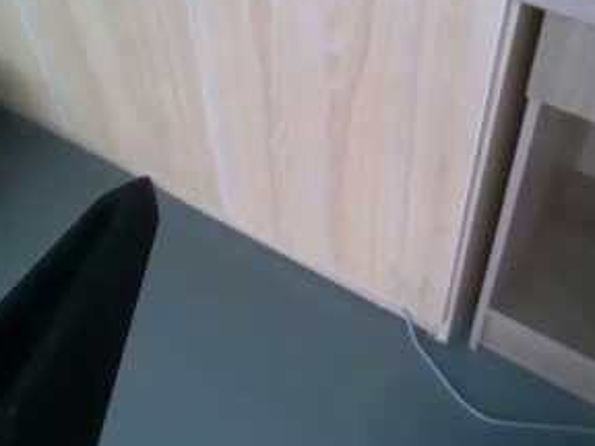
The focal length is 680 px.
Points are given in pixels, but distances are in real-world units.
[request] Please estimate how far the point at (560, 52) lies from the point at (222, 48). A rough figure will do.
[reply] 0.44 m
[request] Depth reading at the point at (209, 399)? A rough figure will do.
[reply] 1.03 m
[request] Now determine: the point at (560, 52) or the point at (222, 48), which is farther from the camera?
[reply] the point at (222, 48)
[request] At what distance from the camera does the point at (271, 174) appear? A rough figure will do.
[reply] 1.01 m
